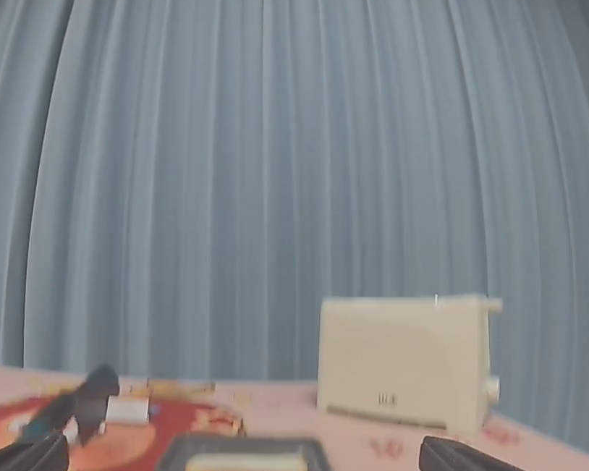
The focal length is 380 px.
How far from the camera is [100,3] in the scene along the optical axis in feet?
4.121

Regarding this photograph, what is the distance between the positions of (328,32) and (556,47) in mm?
1173

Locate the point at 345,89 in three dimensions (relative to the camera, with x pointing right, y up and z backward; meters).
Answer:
(0.192, 0.531, -1.331)

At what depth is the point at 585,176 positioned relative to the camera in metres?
1.455

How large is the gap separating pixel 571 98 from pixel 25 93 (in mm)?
2333

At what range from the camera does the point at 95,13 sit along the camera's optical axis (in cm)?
124.5

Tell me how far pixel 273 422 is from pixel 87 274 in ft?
2.965

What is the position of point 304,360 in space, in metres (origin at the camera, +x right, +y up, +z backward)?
(0.036, -0.399, -1.166)

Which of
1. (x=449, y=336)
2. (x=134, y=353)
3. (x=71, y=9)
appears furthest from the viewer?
(x=71, y=9)

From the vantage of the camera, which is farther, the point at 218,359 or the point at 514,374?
the point at 514,374

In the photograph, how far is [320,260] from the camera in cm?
122.4

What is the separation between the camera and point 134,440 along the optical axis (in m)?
0.348

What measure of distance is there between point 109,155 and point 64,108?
0.260 m

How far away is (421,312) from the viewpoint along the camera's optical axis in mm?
483

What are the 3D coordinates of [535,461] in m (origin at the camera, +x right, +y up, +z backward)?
(0.249, -0.221, -0.310)

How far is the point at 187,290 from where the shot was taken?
1146mm

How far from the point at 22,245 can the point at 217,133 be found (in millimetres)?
778

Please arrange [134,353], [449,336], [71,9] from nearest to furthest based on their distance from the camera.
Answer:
[449,336]
[134,353]
[71,9]

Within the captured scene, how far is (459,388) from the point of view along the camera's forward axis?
1.399 ft

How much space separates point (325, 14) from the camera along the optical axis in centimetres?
137.0

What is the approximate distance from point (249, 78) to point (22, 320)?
116.0cm

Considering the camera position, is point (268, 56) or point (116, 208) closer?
point (116, 208)

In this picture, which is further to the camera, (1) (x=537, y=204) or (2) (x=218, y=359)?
(1) (x=537, y=204)
